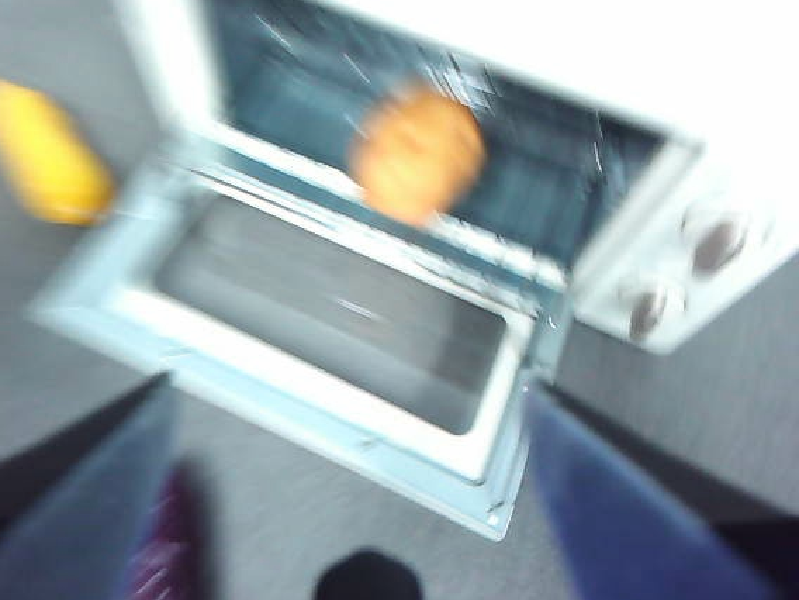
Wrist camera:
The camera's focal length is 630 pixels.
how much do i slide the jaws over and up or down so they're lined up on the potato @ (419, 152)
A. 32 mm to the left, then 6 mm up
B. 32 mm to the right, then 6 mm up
B.
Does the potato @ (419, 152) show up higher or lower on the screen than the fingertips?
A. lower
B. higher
B.
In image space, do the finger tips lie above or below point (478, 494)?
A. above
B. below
A.
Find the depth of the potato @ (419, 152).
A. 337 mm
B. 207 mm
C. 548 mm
A.
